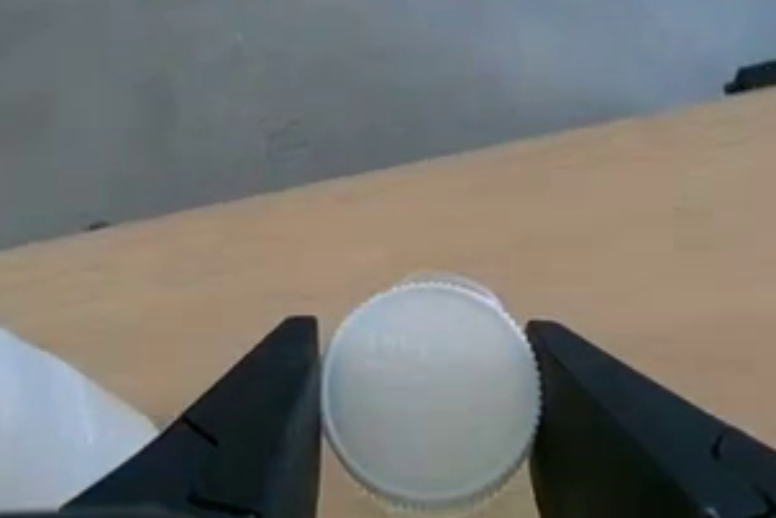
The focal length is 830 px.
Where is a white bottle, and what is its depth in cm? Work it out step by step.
Position in the image: (428, 396)
Opposite edges: (430, 278), (430, 511)
Span in pixels = 511 - 278 = 233 px
True span ≈ 2.8 cm
Distance = focal length · true span / span in pixels = 830 · 2.8 / 233 = 10.0 cm
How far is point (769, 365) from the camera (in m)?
0.155
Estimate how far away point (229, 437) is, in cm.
7.3
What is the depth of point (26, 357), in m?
0.119
